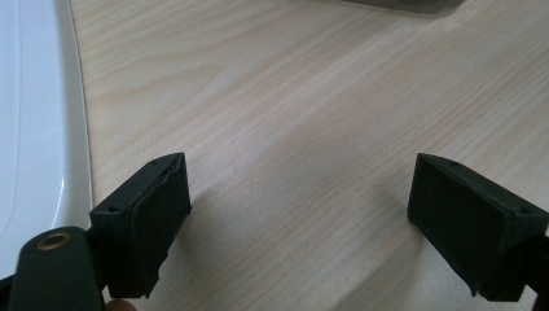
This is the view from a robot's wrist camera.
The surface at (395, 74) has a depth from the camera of 13.6 centimetres.
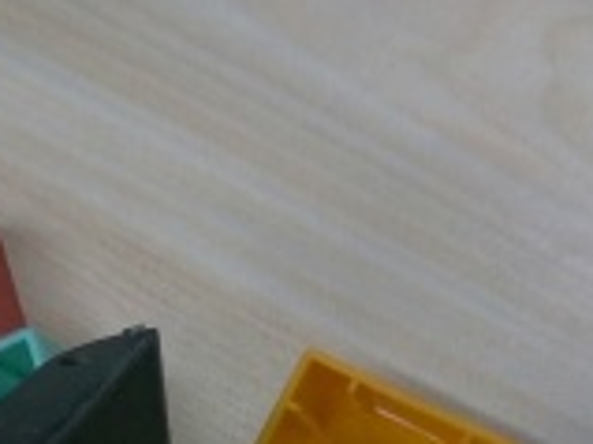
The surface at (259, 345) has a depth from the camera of 13.3 centimetres.
